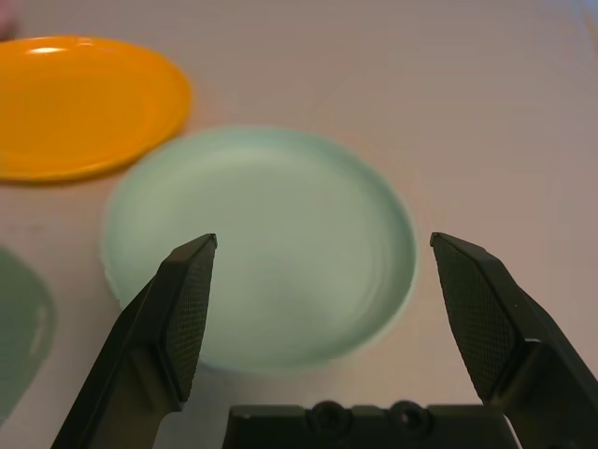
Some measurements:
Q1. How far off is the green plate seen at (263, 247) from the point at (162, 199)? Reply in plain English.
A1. Roughly 7.7 cm.

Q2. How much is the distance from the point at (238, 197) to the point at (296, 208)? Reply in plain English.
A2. About 4.0 cm, straight-line.

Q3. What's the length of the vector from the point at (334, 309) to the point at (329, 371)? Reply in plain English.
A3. roughly 3.6 cm

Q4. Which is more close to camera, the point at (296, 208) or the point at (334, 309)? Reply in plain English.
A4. The point at (334, 309) is nearer the lens.

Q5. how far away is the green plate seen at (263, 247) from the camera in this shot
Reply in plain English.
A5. Around 23.1 cm.

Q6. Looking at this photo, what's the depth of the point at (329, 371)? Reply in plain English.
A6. It's about 19.0 cm away.

